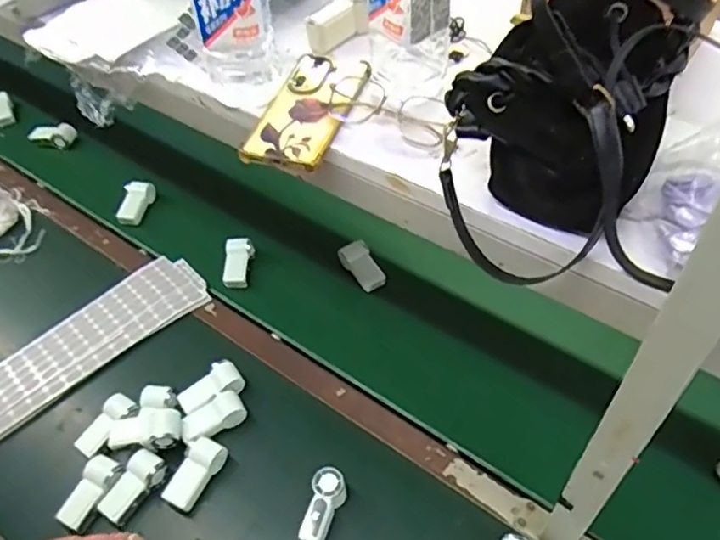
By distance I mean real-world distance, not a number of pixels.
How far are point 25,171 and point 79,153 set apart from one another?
5.22 inches

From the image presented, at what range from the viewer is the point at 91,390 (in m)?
0.987

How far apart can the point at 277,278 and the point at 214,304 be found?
11.9 centimetres

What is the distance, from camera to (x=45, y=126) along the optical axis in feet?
4.731

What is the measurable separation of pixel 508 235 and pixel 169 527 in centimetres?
62.7

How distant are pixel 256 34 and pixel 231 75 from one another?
0.061m

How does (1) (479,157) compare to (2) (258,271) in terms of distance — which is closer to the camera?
(1) (479,157)

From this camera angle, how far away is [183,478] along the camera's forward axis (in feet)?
2.780

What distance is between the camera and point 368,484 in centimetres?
81.4

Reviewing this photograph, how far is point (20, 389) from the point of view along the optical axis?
38.71 inches

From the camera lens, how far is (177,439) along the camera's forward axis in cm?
87.1

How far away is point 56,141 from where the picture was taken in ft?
4.735

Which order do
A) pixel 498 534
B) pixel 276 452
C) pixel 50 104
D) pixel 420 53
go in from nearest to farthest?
pixel 420 53 → pixel 498 534 → pixel 276 452 → pixel 50 104

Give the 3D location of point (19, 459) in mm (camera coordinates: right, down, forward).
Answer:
(-533, 297, 963)

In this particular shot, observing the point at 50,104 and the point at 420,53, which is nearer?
the point at 420,53

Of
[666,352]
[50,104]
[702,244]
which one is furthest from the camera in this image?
[50,104]

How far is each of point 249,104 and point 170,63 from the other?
0.446ft

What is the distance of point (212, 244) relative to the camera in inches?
46.47

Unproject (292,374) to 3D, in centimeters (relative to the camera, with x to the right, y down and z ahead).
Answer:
(-10.6, 16.4, 96.3)

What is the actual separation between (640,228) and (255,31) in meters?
0.378

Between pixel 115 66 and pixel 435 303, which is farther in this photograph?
pixel 435 303

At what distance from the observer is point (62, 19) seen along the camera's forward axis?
2.533 feet

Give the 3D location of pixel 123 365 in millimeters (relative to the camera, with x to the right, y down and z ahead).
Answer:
(-388, 157, 1008)
